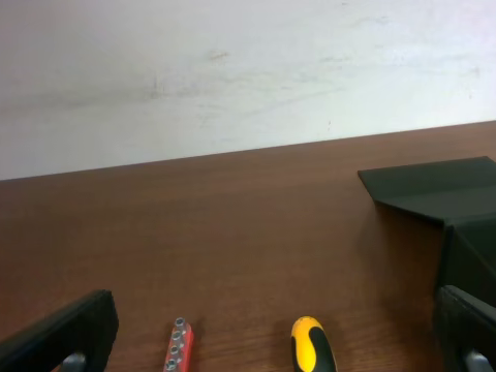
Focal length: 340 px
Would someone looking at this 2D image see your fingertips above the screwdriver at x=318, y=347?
Yes.
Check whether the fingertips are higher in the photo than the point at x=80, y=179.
No.
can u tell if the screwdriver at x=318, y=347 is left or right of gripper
Hmm, right.
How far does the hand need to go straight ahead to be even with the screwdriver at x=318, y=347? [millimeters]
Something like 93 millimeters.
